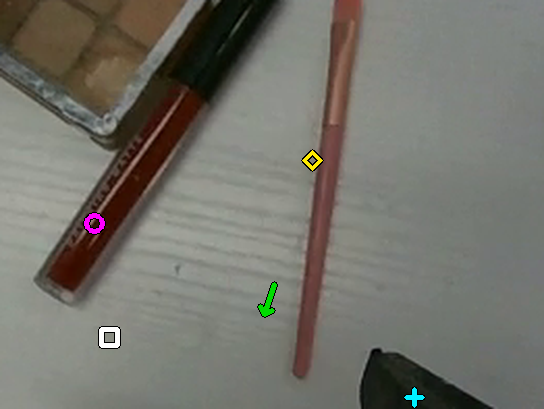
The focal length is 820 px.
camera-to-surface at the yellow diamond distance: 22 centimetres
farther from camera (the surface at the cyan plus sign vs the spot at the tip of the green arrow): The spot at the tip of the green arrow
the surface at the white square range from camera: 22 centimetres
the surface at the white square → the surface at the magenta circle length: 3 centimetres
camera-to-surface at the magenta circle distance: 21 centimetres
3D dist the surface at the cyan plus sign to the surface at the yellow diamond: 11 centimetres
